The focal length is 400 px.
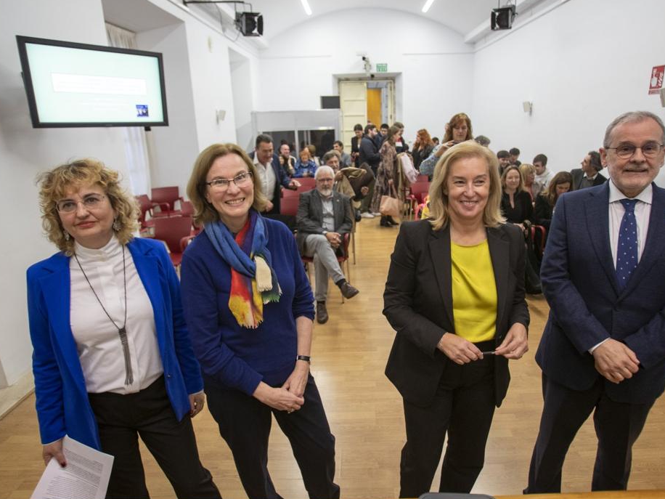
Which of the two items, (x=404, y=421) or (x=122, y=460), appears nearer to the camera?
(x=122, y=460)

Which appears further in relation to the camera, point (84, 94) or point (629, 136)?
point (84, 94)

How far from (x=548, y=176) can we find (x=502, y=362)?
564 cm

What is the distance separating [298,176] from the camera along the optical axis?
22.2 feet

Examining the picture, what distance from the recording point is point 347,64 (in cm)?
1218

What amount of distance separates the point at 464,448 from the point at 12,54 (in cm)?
415

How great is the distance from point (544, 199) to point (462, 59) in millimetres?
9386

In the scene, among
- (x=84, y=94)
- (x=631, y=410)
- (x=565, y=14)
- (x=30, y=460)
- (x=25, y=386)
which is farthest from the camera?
(x=565, y=14)

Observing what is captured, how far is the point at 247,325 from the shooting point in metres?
1.43

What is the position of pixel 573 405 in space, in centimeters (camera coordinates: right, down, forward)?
(99, 64, 156)

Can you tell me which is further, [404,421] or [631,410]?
[404,421]

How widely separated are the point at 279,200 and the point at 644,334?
4445 mm

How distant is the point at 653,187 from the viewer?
1.41m

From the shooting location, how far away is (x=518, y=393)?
108 inches

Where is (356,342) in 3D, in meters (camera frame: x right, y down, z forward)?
(0.23, 0.85, 3.58)

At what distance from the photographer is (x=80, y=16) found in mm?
4128

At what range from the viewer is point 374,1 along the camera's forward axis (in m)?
11.2

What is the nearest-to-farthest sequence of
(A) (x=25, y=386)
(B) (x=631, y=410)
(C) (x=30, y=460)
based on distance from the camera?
(B) (x=631, y=410), (C) (x=30, y=460), (A) (x=25, y=386)

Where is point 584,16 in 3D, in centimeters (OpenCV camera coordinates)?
(405, -374, 613)

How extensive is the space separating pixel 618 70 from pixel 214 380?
6590 millimetres

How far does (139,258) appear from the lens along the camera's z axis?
1.51 metres

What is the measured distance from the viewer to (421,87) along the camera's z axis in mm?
12209

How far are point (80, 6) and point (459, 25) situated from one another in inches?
400
